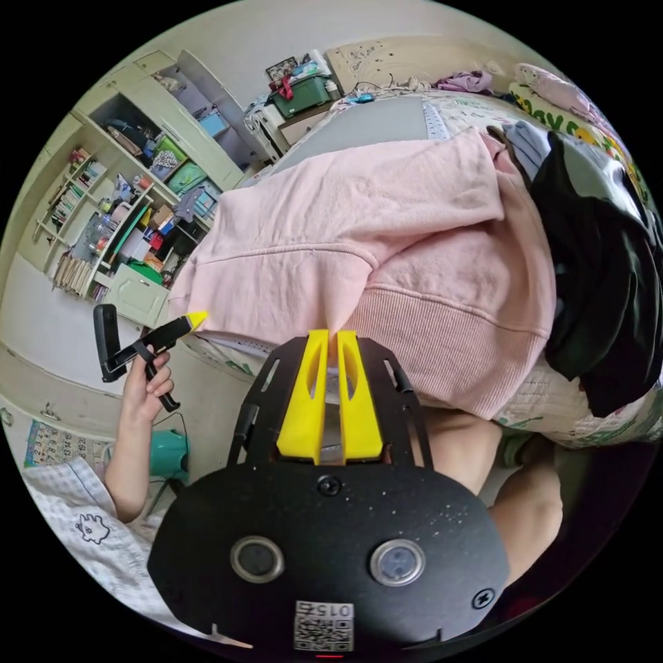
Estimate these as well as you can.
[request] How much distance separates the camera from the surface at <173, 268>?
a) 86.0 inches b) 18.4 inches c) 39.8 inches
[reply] a
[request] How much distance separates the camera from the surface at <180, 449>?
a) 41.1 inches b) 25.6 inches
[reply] a
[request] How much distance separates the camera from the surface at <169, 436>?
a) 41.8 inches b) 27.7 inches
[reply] a
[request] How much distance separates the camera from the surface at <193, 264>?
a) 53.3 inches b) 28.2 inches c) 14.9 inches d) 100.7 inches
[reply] c
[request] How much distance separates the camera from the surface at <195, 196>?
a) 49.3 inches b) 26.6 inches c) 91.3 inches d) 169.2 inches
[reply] a
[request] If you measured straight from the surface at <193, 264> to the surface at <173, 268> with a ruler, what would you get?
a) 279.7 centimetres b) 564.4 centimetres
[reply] a
